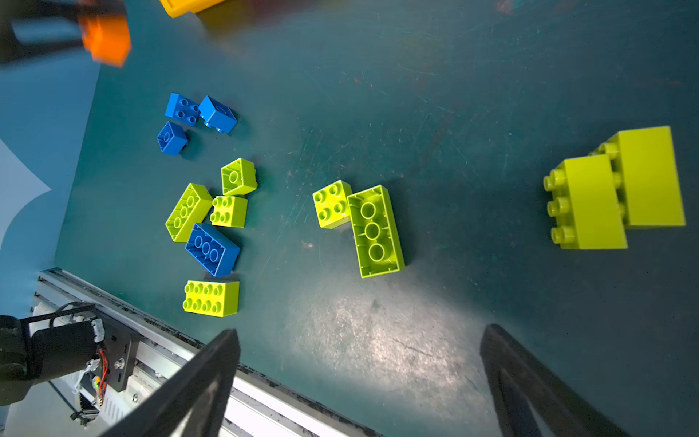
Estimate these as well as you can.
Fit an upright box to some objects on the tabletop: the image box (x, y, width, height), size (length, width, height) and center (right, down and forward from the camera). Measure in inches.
- lime green toy brick: [347, 185, 58, 93]; [2.6, 1.4, 0.9]; [0.9, 0.3, 8.0] in
- lime green toy brick: [313, 180, 39, 49]; [1.3, 1.3, 0.9]; [-0.4, -0.5, 8.7] in

